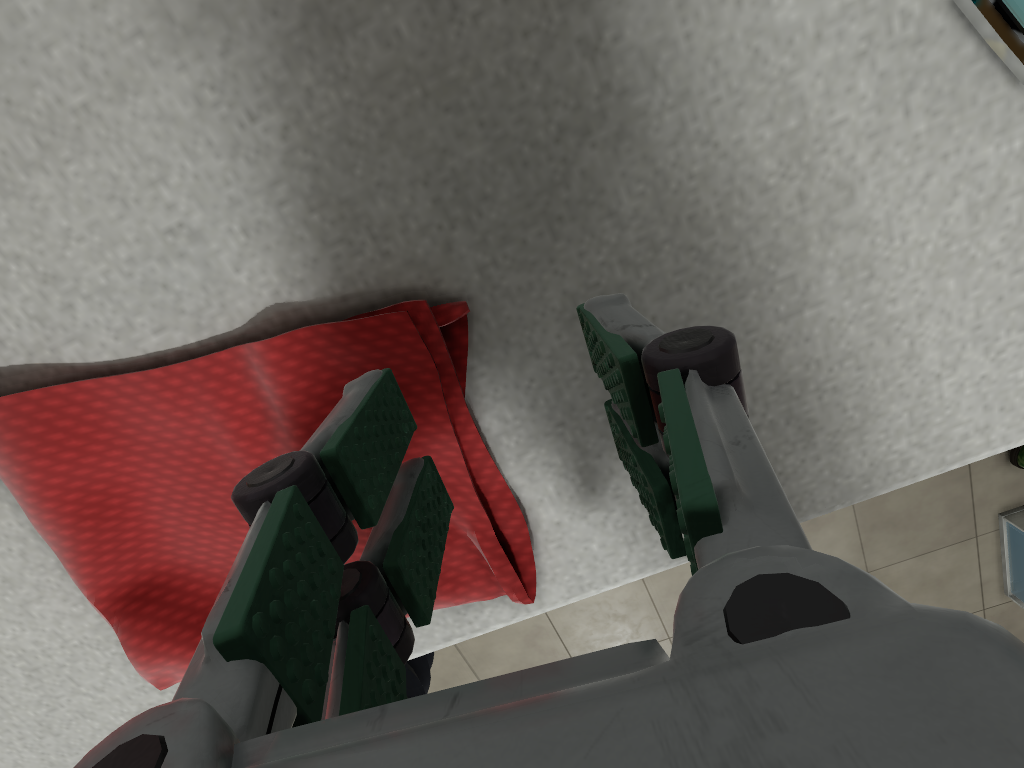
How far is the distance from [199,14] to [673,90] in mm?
157

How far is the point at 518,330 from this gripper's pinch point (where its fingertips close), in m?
0.078

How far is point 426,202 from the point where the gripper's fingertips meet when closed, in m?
0.101

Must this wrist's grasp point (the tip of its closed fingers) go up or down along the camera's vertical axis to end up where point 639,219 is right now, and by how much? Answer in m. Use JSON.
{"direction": "up", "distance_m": 0.077}

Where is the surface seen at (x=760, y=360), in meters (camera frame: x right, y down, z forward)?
(0.105, -0.010, 0.205)

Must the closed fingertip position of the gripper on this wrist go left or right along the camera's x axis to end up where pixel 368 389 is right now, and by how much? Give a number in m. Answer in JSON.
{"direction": "left", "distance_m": 0.036}

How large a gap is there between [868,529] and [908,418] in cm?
143.9

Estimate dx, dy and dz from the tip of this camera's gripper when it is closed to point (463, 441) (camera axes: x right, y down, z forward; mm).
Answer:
(-21, 10, 83)

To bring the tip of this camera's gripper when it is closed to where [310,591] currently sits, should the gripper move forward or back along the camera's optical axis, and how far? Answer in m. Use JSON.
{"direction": "back", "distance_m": 0.054}

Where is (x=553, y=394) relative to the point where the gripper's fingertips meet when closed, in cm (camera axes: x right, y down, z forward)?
(1.8, -1.1, 8.0)

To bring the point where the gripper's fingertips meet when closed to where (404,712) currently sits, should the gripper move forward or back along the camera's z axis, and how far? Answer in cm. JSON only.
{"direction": "back", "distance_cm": 8.6}

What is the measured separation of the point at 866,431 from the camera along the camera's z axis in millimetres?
219

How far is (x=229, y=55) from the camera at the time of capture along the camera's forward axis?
6.30 inches

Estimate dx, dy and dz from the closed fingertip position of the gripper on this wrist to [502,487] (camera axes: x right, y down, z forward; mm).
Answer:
(-4, 32, 95)

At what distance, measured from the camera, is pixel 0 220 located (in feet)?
0.583

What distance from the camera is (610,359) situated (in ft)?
0.314

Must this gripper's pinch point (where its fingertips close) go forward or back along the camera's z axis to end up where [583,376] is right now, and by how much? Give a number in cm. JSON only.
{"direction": "forward", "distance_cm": 7.8}

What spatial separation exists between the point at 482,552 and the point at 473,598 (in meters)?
0.030

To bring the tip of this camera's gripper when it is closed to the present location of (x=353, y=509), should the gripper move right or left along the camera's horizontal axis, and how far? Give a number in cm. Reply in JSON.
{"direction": "left", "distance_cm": 3.3}

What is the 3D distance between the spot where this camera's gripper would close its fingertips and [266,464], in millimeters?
58
